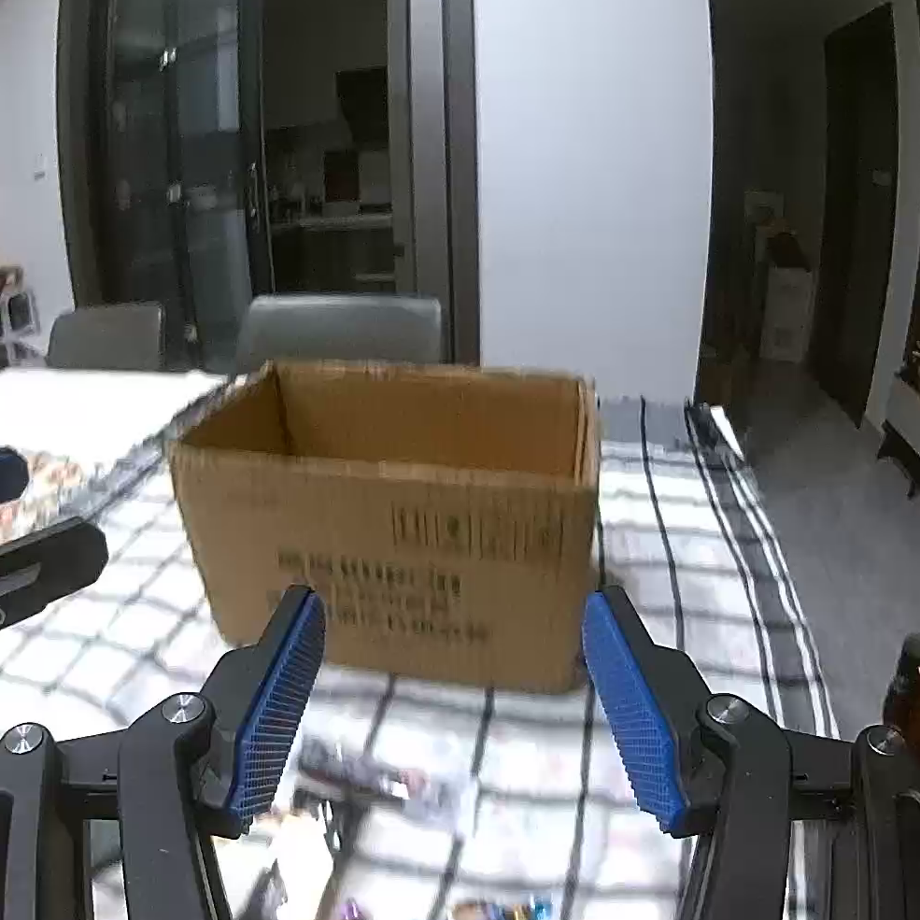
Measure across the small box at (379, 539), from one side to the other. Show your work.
True span ≈ 20.3 cm
Edge pixels: (369, 668), (393, 365)
Span in the image = √((393 − 369)² + (668 − 365)²) = 304 px
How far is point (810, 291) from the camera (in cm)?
290.1
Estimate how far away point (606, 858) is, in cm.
21.8
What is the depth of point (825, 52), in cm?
224.9
